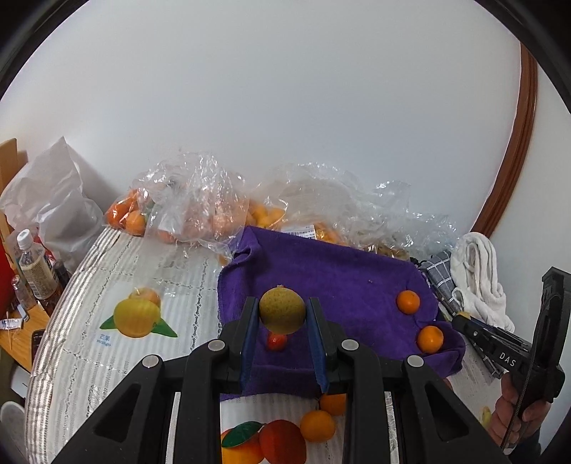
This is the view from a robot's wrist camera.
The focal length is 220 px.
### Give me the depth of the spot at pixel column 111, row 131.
It's 28.8cm away.

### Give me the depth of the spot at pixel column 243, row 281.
It's 23.2cm away.

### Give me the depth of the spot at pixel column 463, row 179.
It's 42.1cm away.

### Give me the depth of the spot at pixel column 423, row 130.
It's 34.6cm away.

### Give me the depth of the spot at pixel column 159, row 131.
It's 31.3cm away.

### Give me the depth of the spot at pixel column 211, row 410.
It's 4.6cm away.

